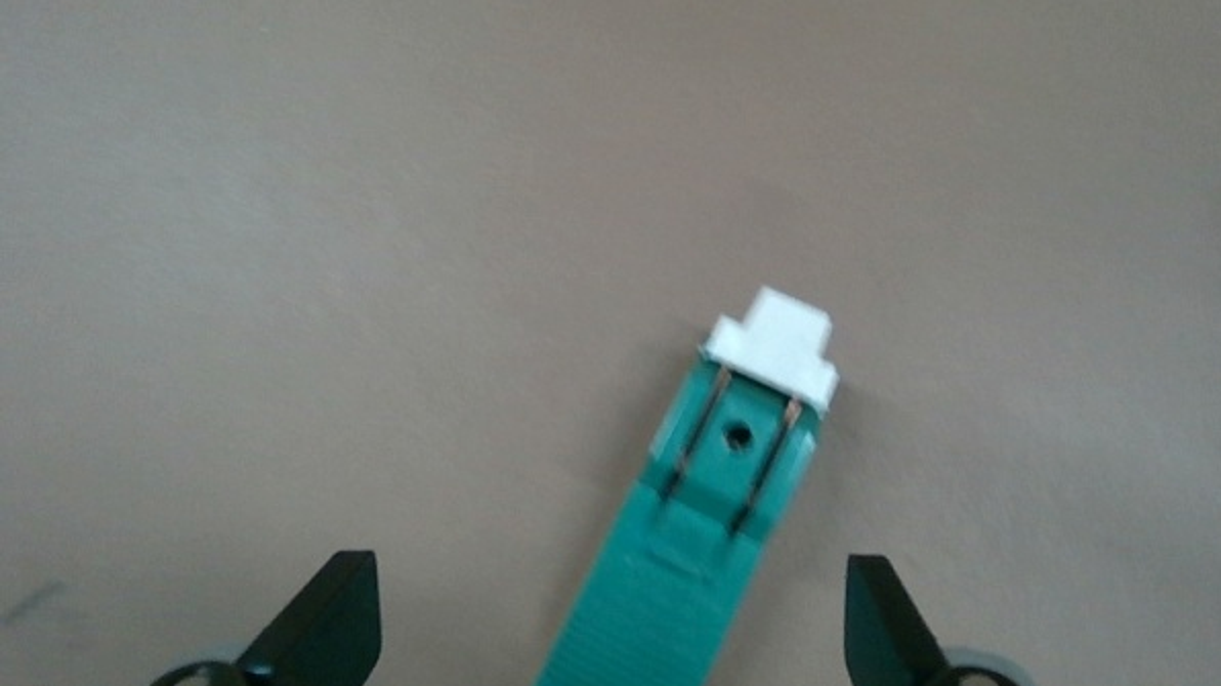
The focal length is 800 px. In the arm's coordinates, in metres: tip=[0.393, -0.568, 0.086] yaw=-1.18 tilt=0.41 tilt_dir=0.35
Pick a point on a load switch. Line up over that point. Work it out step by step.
Load switch: pixel (695, 574)
Spot straight below the gripper: (623, 589)
Gap right in the picture ≈ 0.021 m
Gap up in the picture ≈ 0.003 m
Picture right, in the arm's axes = (cos(yaw), sin(yaw)) = (cos(-1.18), sin(-1.18)) = (0.381, -0.925)
Picture up, in the arm's axes = (-sin(yaw), cos(yaw)) = (0.925, 0.381)
Move = gap right × picture right + gap up × picture up = 0.021 × (0.381, -0.925) + 0.003 × (0.925, 0.381) = (0.011, -0.018) m
Goal = tip + move = (0.393, -0.568) + (0.011, -0.018) = (0.404, -0.586) m
Length of the move = √(0.011² + (-0.018)²) = 0.021 m
Already lined up (within 0.02 m)? 0.021 ≥ 0.02, so no
